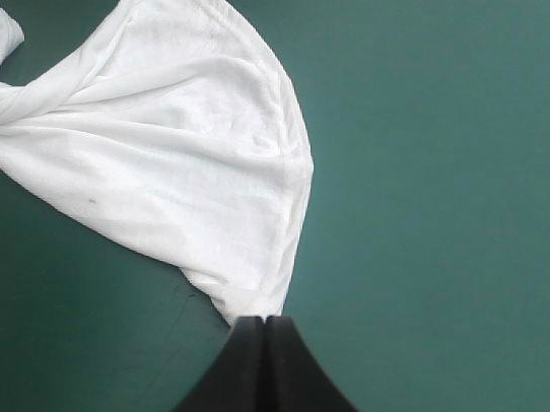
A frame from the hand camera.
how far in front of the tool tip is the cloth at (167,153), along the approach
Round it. Still 31 centimeters.
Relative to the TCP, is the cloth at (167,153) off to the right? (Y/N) N.
